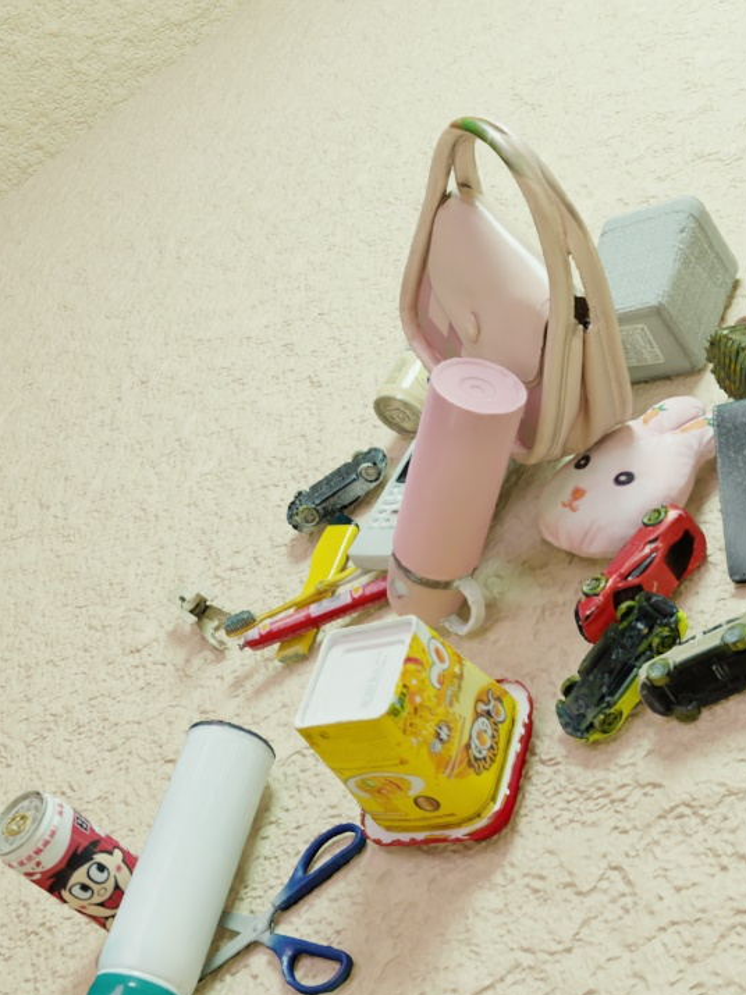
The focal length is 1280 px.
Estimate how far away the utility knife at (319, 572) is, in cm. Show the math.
Opposite edges: (344, 515), (290, 663)
True size parallel to the image plane ≈ 13.0 cm
Size in the image = √((344 - 290)² + (663 - 515)²) = 158 px
Distance = focal length · true size / size in the image = 1280 · 13.0 / 158 = 105.3 cm
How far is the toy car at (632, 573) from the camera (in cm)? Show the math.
Opposite edges: (693, 518), (583, 637)
True size parallel to the image plane ≈ 10.6 cm
Size in the image = √((693 - 583)² + (637 - 518)²) = 162 px
Distance = focal length · true size / size in the image = 1280 · 10.6 / 162 = 83.8 cm
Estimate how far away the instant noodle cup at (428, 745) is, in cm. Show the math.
Opposite edges: (293, 722), (532, 720)
True size parallel to the image plane ≈ 15.0 cm
Size in the image = √((532 - 293)² + (722 - 720)²) = 239 px
Distance = focal length · true size / size in the image = 1280 · 15.0 / 239 = 80.3 cm
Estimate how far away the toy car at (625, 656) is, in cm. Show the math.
Opposite edges: (671, 600), (568, 734)
True size parallel to the image plane ≈ 10.6 cm
Size in the image = √((671 - 568)² + (734 - 600)²) = 169 px
Distance = focal length · true size / size in the image = 1280 · 10.6 / 169 = 80.3 cm
